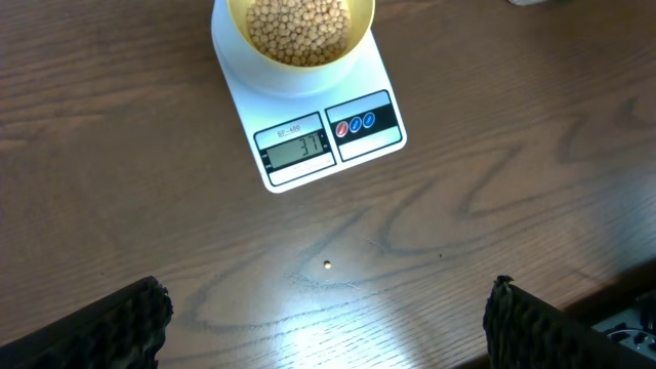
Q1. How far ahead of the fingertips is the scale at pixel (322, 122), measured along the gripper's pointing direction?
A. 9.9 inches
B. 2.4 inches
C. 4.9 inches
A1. A

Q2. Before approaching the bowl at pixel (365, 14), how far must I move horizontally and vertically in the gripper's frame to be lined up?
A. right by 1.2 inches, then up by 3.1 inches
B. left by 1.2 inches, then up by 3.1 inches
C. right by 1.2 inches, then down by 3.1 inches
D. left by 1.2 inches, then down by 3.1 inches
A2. A

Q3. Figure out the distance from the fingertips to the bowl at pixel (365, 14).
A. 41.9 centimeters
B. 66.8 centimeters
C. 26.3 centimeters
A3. C

